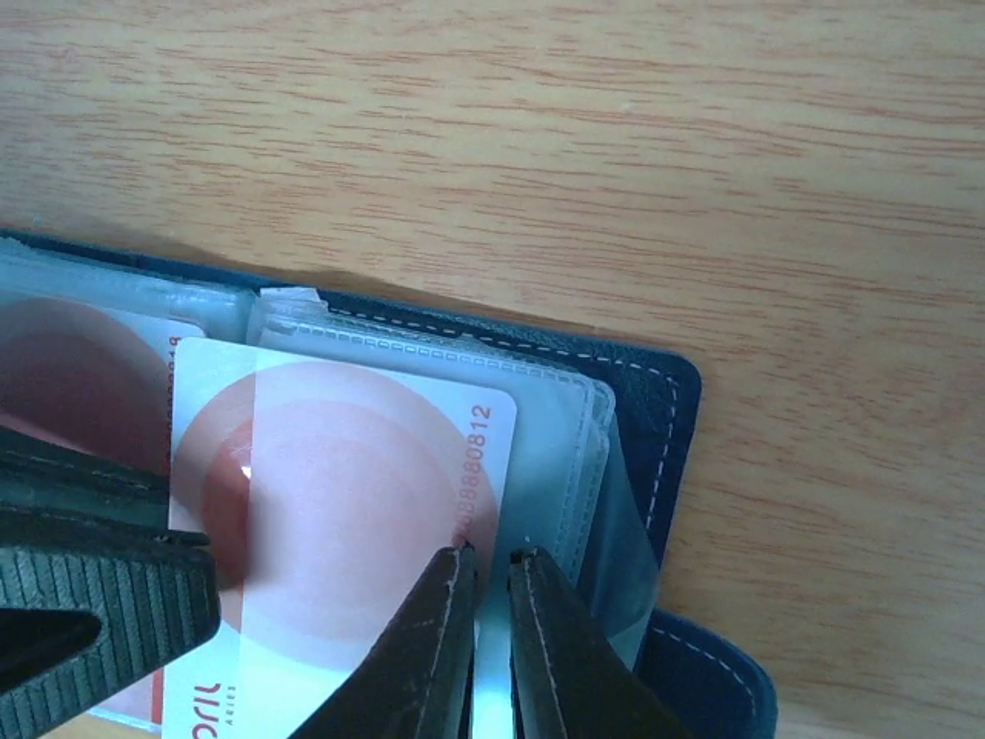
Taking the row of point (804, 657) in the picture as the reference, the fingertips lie above it.
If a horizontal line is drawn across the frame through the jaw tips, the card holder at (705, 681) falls below it.
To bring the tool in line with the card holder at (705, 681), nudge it right.
